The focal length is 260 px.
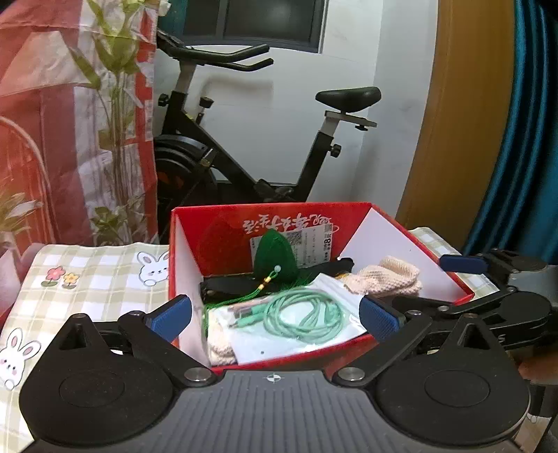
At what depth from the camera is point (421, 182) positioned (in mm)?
672

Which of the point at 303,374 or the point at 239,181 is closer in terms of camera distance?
the point at 303,374

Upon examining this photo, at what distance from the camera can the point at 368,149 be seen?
1.13m

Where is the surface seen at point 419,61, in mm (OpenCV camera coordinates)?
(512, -625, 673)

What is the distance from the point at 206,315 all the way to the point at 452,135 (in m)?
0.76

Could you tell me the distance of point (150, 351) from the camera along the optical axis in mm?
68

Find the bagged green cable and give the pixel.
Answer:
(299, 319)

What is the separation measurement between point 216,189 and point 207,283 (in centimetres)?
78.4

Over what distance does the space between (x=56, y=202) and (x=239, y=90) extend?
3.100 ft

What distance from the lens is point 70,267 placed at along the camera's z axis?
35.2 centimetres

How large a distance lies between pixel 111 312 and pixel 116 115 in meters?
0.56

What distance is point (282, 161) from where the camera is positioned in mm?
1245

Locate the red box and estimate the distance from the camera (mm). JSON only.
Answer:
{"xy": [195, 244], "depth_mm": 341}

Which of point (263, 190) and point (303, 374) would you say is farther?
point (263, 190)

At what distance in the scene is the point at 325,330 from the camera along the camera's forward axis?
0.23 meters

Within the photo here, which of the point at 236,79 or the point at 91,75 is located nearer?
the point at 91,75

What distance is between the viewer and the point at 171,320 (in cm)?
11.3

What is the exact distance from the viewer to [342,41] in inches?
36.84

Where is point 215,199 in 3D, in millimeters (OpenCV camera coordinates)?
(-249, -152, 1058)
